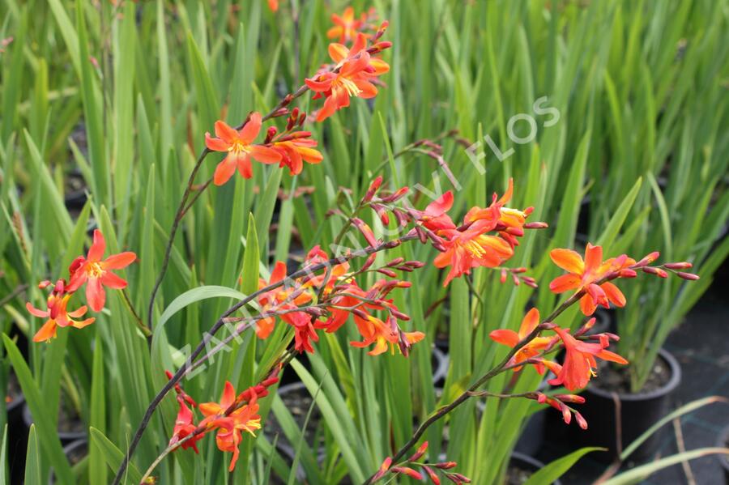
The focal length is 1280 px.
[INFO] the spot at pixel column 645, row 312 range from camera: 6.9 feet.
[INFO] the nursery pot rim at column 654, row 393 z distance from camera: 6.8 feet.
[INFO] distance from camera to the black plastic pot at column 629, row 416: 6.8 feet.
